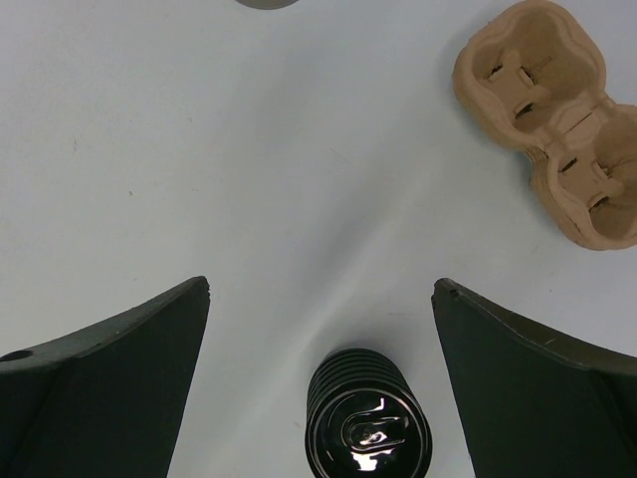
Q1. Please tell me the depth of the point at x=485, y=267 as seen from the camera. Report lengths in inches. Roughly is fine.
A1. around 14 in

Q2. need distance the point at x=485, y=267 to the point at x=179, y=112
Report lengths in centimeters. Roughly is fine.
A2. around 32 cm

